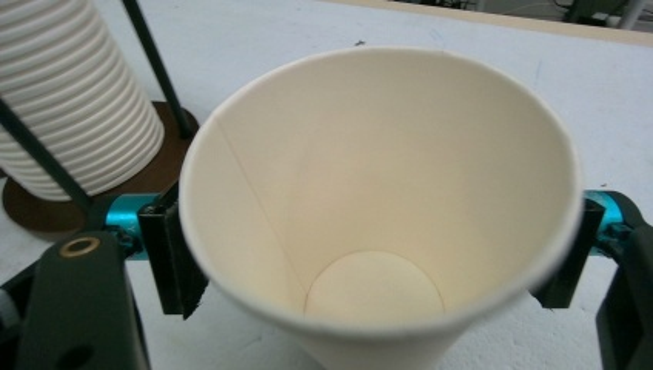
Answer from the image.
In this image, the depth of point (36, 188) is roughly 165 millimetres.
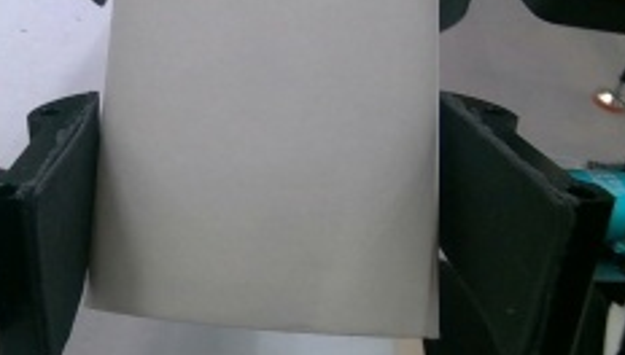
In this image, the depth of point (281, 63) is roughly 96 millimetres.
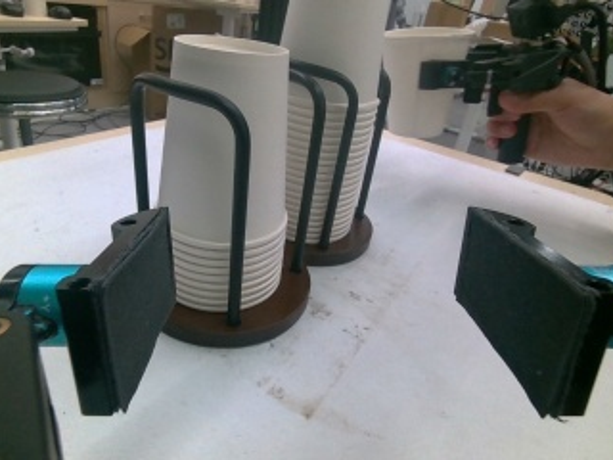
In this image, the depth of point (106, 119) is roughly 2413 millimetres.
